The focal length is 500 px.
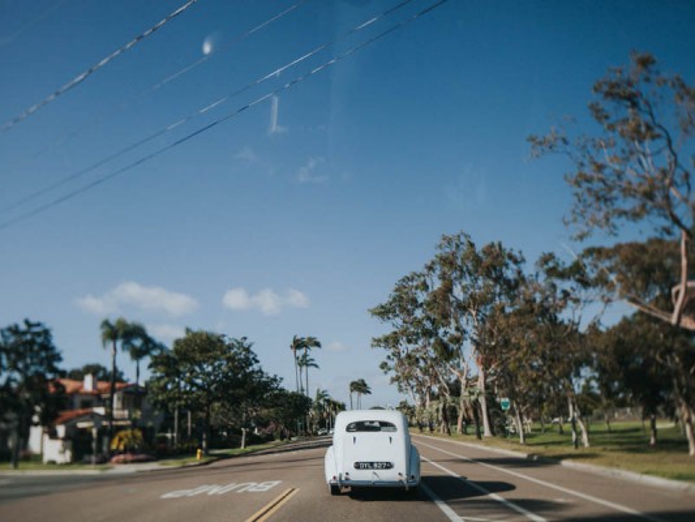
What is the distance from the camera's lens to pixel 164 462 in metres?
33.0

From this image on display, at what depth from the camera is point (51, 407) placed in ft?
134

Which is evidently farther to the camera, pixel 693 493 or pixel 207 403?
pixel 207 403

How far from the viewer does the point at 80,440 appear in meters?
42.0

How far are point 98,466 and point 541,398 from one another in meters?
33.3

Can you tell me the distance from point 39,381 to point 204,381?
13575 millimetres

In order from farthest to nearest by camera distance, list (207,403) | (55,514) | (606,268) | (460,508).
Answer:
(207,403), (606,268), (55,514), (460,508)

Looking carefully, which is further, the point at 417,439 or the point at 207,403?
the point at 417,439

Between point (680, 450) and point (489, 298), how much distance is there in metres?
15.3

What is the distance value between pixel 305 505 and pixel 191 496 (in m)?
4.56

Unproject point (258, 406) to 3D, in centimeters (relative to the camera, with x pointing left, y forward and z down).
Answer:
(1057, 5982, 1734)

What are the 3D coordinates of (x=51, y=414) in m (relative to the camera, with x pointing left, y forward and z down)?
(24.05, 40.81, 12.46)

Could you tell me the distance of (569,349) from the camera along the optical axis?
28264mm

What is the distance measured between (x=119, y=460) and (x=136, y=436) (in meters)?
2.64

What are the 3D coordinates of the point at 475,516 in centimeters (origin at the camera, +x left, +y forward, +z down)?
(-219, 859, 437)

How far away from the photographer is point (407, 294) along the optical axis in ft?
155

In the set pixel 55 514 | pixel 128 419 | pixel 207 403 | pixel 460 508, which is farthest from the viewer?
pixel 128 419

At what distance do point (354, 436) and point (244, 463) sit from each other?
19112mm

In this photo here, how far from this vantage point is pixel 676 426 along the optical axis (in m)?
57.4

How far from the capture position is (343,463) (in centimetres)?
1052

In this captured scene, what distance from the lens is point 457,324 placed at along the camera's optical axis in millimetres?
41549

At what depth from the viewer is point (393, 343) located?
52.8m

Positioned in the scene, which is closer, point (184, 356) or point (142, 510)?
point (142, 510)
